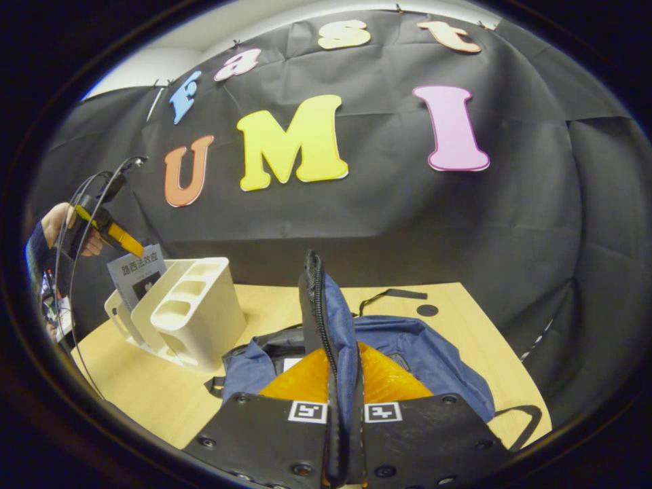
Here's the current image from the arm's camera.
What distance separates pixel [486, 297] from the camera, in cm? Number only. 53.9
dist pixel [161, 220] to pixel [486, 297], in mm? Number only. 1332
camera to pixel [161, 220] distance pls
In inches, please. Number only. 32.3
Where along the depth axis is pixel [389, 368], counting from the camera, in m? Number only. 0.098
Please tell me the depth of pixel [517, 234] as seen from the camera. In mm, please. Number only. 453
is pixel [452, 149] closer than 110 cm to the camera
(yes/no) Yes
